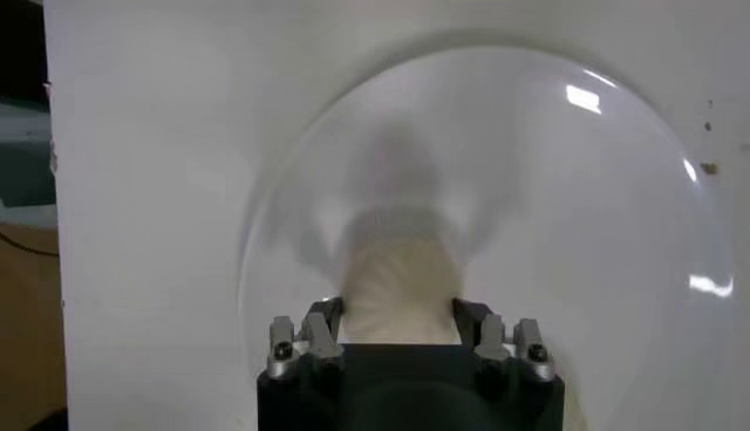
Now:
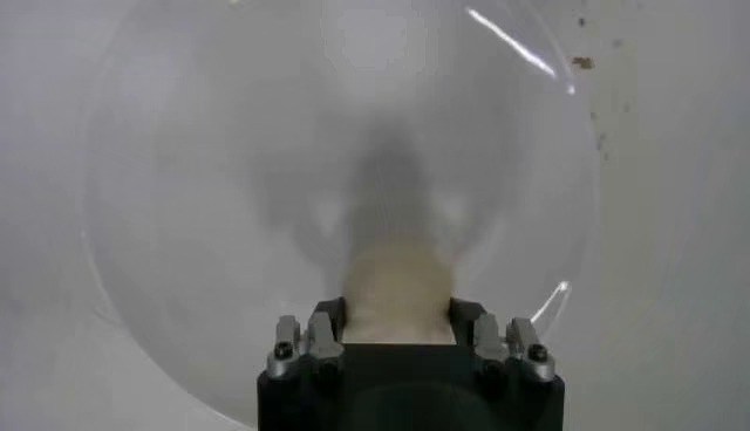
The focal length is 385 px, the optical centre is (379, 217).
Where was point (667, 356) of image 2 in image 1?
out of view
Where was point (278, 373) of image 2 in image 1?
on the gripper
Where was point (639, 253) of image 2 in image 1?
out of view
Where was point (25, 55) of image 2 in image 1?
[182, 170]
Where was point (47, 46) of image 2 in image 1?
[202, 160]
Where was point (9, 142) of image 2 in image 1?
[165, 251]
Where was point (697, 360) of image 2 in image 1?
out of view
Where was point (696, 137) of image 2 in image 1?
out of view
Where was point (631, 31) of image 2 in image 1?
out of view
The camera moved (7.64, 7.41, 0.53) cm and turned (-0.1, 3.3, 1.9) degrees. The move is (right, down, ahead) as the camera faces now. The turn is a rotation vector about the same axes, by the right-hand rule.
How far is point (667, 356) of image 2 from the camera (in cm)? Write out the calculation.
Same point in image 1: out of view, so can't triangulate
Depth by eye ≈ 30.0 cm
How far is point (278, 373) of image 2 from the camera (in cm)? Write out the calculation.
Same point in image 1: it moves with the camera, so can't triangulate
Depth by eye ≈ 14.5 cm
